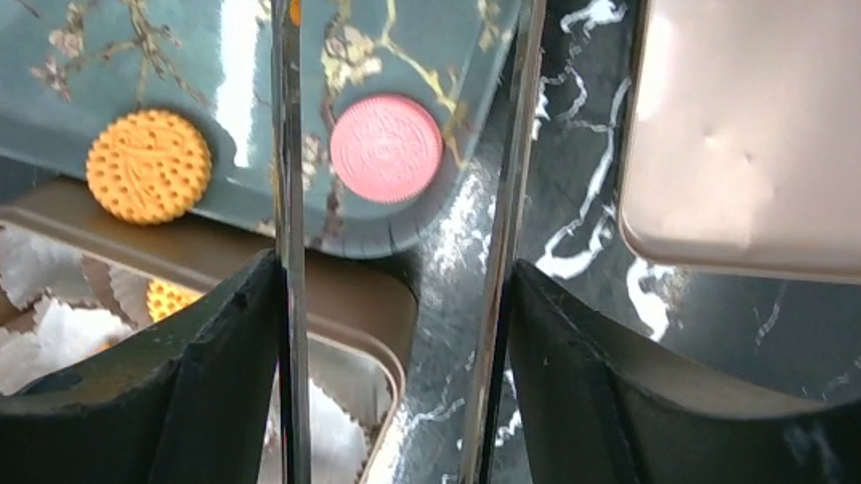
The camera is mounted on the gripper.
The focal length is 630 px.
Q1. Compared with the spot now at the image centre, does the orange cookie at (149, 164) slip out of the picture earlier or later when the camera turns left?
A1. later

Q2. Someone directly in front of the camera, looking back at it, wants to face the orange cookie. Should they turn left or right?
A2. right

